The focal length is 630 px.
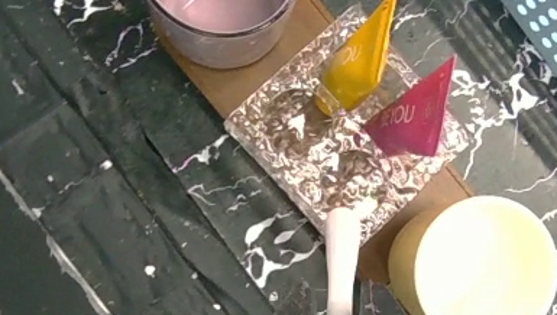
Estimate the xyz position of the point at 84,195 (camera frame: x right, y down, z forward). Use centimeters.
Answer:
(-13.0, 2.7, 44.3)

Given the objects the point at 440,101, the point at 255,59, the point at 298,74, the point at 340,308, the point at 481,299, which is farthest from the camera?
the point at 255,59

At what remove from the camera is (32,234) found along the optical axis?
43.5cm

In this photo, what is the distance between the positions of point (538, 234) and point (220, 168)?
220 millimetres

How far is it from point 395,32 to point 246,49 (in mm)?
140

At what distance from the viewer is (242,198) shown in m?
0.45

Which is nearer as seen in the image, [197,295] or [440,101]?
[440,101]

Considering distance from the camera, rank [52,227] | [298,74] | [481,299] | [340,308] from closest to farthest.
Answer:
[340,308], [481,299], [298,74], [52,227]

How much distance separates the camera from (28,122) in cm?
44.6

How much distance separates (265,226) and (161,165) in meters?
0.08

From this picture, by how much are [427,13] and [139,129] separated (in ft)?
0.73

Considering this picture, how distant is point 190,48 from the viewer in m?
0.38

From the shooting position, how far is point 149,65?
45.1cm

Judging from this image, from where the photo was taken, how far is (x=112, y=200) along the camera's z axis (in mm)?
444

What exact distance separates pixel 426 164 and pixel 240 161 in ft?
0.49

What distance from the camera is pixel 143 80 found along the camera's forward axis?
449mm

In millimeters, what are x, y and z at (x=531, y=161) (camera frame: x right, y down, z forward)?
(191, 2, 458)

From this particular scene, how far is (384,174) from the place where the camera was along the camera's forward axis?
1.122 feet

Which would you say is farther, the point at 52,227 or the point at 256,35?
the point at 52,227

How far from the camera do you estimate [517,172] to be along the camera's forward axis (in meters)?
0.46

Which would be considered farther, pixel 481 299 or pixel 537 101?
pixel 537 101

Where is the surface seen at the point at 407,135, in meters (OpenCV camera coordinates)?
(0.064, -0.011, 0.309)

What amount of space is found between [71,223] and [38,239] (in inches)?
0.91
